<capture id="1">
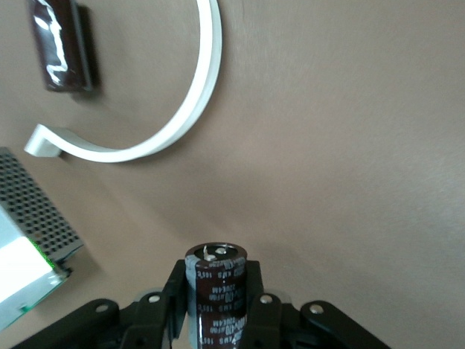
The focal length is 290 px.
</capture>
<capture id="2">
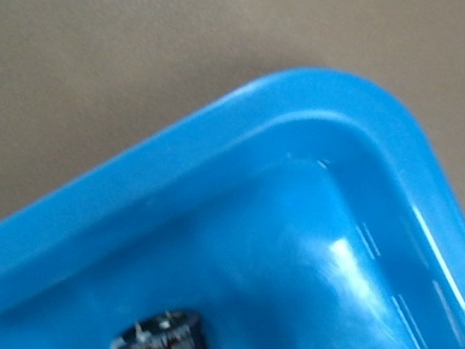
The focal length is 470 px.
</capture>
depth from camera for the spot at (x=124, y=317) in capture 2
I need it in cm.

15.6 cm

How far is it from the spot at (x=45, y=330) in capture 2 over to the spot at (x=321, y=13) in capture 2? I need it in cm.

14.1 cm

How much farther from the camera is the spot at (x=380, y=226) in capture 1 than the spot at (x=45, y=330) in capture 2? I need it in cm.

3.6 cm

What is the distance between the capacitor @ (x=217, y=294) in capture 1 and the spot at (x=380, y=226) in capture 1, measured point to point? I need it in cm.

12.4 cm

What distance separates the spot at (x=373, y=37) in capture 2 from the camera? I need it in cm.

15.7 cm

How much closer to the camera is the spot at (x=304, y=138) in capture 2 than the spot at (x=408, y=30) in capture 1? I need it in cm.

2.7 cm

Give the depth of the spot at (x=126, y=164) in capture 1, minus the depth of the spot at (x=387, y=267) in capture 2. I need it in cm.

7.2 cm

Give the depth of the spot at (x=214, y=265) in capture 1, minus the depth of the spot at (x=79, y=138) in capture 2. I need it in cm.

-2.7 cm

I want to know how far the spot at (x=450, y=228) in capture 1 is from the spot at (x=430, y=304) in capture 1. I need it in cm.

5.7 cm

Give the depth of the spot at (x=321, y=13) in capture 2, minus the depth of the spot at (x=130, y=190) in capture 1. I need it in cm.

-7.1 cm

